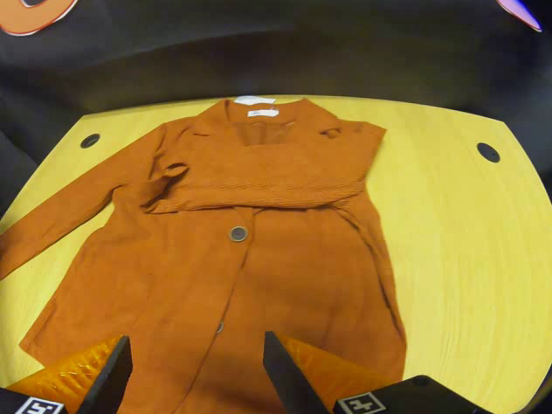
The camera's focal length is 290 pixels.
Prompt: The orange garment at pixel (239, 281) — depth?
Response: Looks like 30.5 centimeters.

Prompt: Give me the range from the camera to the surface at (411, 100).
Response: About 52.0 centimeters from the camera.

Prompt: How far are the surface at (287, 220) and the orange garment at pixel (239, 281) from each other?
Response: Estimated: 10.8 centimeters.

